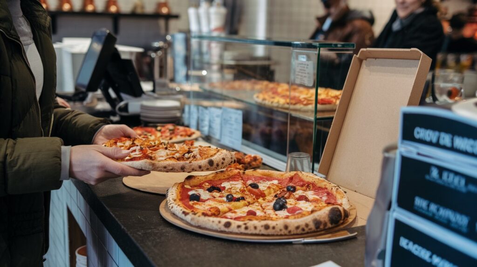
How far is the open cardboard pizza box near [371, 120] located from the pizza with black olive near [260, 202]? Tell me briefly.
Looks like 1 foot.
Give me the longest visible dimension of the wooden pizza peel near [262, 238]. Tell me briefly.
It's 1 foot long.
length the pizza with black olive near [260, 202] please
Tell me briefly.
It's about 1 foot long.
